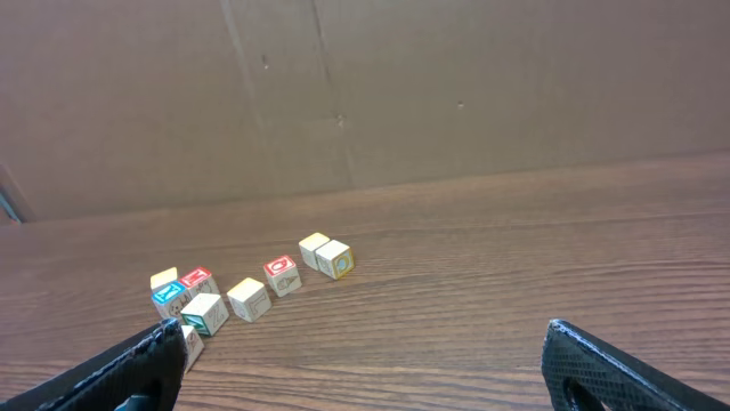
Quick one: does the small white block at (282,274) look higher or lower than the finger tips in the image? higher
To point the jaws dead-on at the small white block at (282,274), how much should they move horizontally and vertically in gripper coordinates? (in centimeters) left 8.9 / down 16.9
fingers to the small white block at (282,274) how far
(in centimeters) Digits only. 32.9
